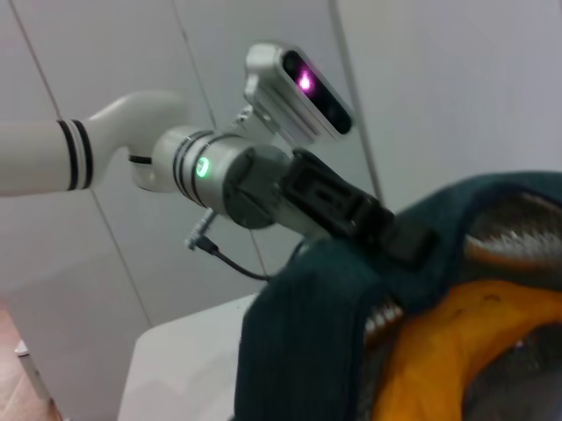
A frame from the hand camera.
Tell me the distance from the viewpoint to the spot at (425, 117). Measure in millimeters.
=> 954 mm
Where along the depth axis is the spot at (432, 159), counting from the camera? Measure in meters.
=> 0.985 m
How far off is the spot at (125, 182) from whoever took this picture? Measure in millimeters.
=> 1445 mm
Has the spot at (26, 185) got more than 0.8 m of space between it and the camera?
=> No
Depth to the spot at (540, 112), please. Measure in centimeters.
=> 64.2 cm
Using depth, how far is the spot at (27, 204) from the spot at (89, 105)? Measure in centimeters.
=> 32.7 cm
